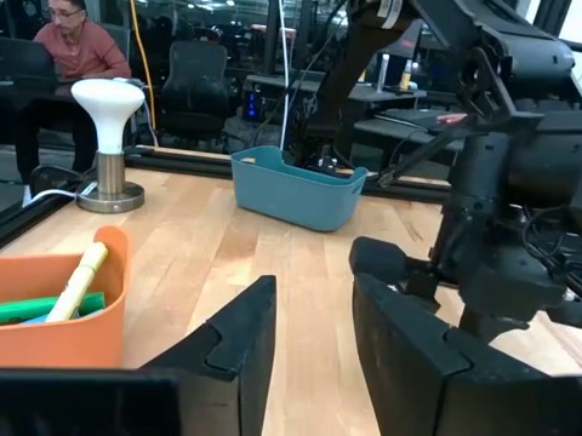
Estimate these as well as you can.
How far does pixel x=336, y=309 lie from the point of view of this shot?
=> 0.422 m.
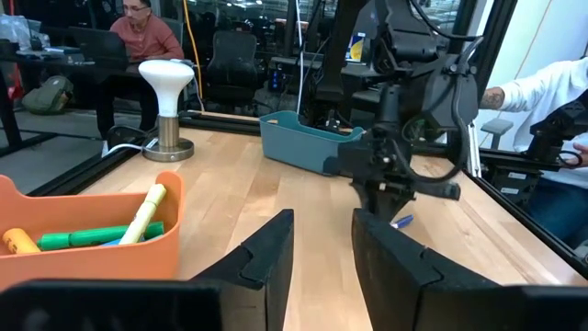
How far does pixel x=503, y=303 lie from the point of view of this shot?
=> 0.038 m.
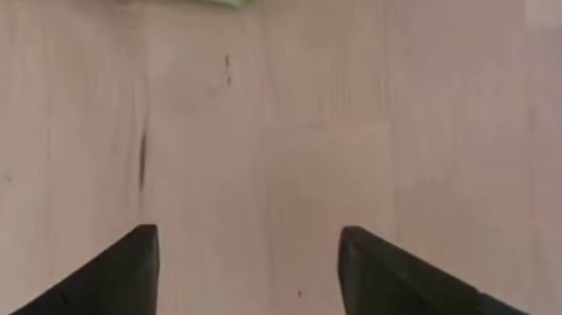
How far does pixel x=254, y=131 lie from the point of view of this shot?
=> 0.198 m.
